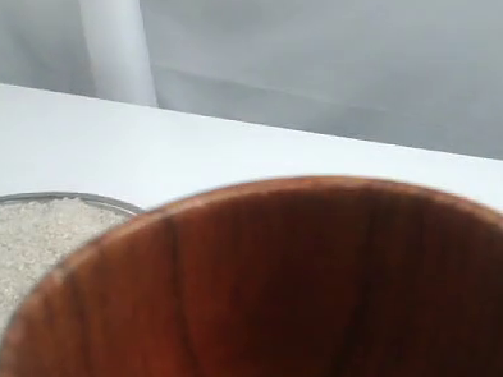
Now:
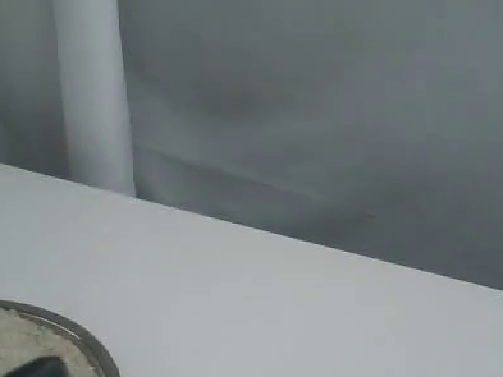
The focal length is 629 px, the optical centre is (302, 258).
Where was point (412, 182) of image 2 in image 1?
[415, 72]
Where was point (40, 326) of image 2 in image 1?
[102, 209]
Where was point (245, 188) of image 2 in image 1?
[258, 97]
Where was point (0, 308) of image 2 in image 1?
[66, 198]
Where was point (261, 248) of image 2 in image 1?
[281, 141]
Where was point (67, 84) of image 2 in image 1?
[86, 7]
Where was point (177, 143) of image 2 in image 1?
[191, 59]
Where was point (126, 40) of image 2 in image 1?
out of view
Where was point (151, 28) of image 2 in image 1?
out of view
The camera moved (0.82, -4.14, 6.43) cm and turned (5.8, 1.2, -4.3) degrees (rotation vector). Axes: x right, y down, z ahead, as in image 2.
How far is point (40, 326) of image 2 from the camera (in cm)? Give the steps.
In image 1: (102, 209)
Lens distortion: small
Corrected for the turn = (102, 209) rotated by (-5.8, -1.2, 4.3) degrees = (90, 257)
Shift in y = 257 - 326 = -69 px
Pixels from centre = 257 - 258 = -1 px
Depth = (focal length * move down - pixels from centre * move ahead) / shift = (629 * (-4.14) - (-1) * 6.43) / (-69) = (-2604.06 - (-6.43)) / (-69) = -2597.63 / (-69) = 37.6 cm
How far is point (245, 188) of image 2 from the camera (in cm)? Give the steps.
In image 1: (258, 97)
Lens distortion: small
Corrected for the turn = (258, 97) rotated by (-5.8, -1.2, 4.3) degrees = (255, 160)
Shift in y = 160 - 188 = -28 px
Pixels from centre = 160 - 258 = -98 px
Depth = (focal length * move down - pixels from centre * move ahead) / shift = (629 * (-4.14) - (-98) * 6.43) / (-28) = (-2604.06 - (-630.14)) / (-28) = -1973.92 / (-28) = 70.5 cm
